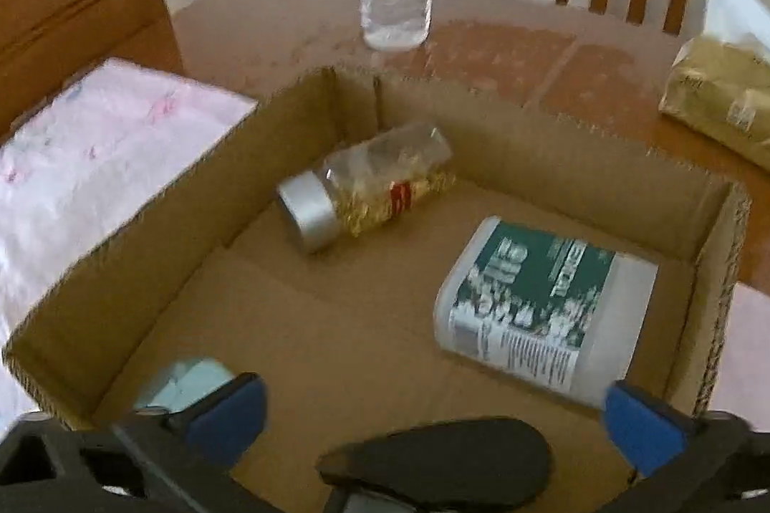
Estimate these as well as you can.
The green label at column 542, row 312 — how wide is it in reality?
approximately 5.4 cm
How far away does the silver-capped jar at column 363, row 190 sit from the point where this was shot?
approximately 26.3 cm
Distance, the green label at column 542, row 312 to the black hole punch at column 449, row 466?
approximately 6.9 cm
